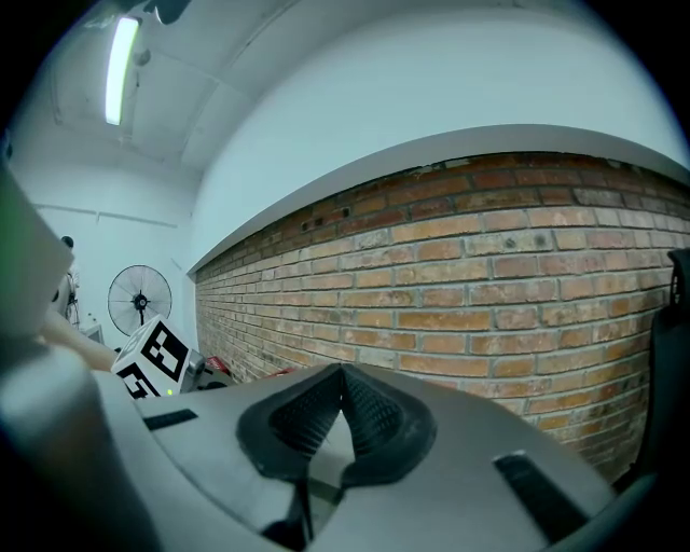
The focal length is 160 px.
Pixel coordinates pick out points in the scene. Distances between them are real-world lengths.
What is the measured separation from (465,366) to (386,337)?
21.4 centimetres

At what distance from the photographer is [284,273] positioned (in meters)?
0.672

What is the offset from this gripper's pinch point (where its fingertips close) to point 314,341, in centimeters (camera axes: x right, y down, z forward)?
(-10.6, 17.6, 45.4)

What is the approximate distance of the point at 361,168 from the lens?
376 millimetres

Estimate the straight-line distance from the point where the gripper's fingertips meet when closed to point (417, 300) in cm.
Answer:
34.1

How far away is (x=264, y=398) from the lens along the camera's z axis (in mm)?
62

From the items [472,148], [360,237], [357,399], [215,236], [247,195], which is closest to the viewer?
[357,399]

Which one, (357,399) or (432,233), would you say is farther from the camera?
(432,233)

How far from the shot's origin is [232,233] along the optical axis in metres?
0.728

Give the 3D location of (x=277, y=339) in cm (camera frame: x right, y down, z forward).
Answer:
(-30.4, 27.5, 67.4)

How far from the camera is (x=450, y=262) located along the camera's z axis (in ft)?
1.162

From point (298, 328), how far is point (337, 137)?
0.657 meters

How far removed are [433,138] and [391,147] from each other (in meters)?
0.095

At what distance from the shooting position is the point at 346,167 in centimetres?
37.1

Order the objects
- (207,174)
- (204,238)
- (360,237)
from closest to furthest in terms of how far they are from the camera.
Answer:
(360,237) < (204,238) < (207,174)

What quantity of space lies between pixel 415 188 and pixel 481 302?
0.343m

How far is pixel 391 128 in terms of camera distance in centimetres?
29.2

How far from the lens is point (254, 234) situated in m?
0.844

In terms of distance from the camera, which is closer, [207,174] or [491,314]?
[491,314]

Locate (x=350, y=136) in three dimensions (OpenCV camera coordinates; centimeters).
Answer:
(1.4, -37.4, 35.1)

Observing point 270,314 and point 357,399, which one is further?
point 270,314

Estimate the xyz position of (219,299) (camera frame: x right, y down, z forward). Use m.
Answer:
(-1.030, 0.175, 1.133)

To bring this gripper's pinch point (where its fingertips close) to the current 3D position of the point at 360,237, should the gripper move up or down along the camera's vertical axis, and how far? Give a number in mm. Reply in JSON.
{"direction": "up", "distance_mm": 176}

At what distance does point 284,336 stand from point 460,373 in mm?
639

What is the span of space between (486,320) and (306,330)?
557 mm

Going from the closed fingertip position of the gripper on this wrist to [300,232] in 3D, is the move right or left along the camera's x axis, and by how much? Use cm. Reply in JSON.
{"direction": "left", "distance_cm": 17.6}

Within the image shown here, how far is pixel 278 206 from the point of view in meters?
0.542
